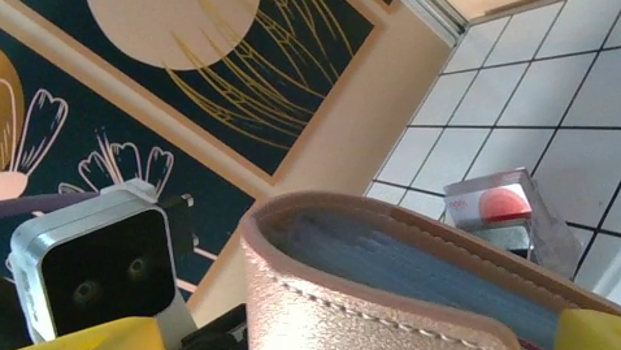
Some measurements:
To center the card holder at x=389, y=320 on the gripper's axis, what sideways and vertical motion is required?
0.5 cm right, 1.7 cm up

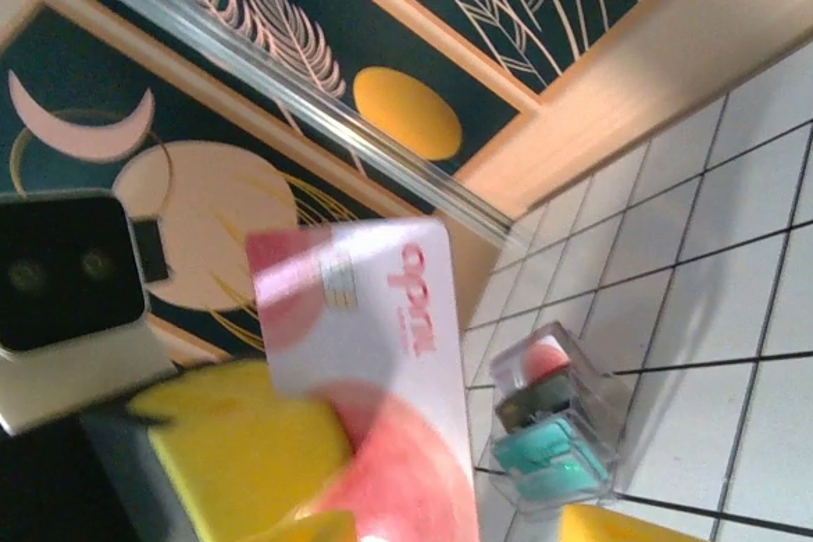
To center the pink credit card at x=356, y=306 on the gripper's axis, what sideways and vertical motion is required?
A: 1.9 cm left, 3.0 cm down
B: 1.9 cm left, 3.0 cm up
B

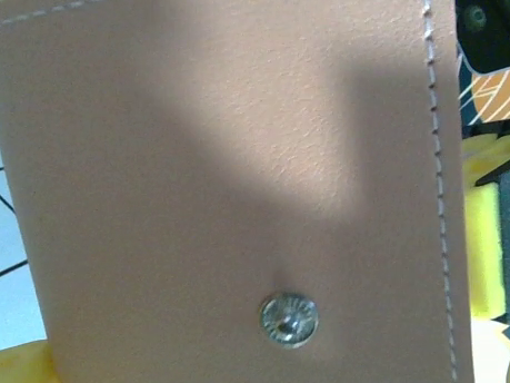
To center the leather at x=226, y=121 on the gripper's axis, what sideways and vertical motion is required?
A: 1.0 cm left, 5.4 cm down
B: 1.0 cm left, 5.4 cm up
B

